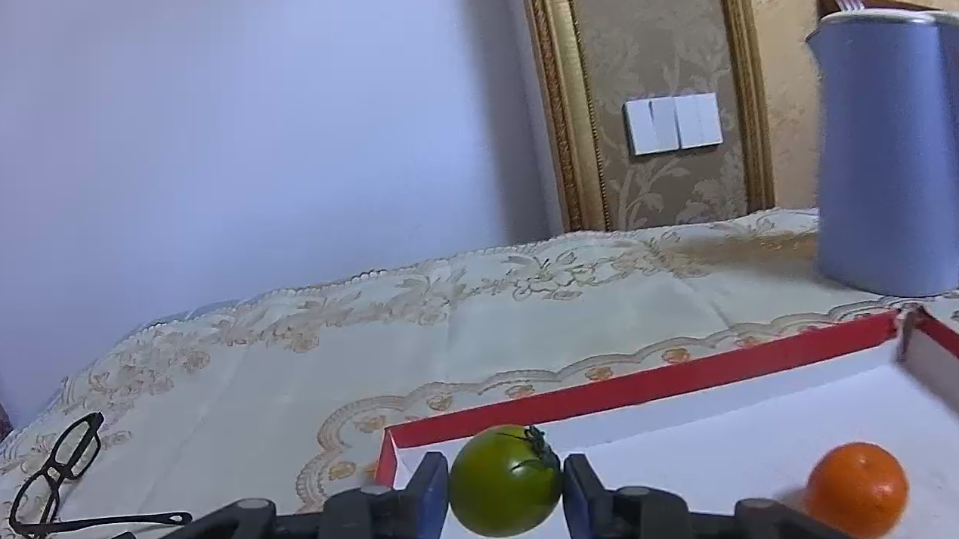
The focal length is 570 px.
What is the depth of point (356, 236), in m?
0.911
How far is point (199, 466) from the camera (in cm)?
33.4
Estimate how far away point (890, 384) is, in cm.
27.5
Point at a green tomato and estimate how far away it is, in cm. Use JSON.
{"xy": [504, 482], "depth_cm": 14.2}
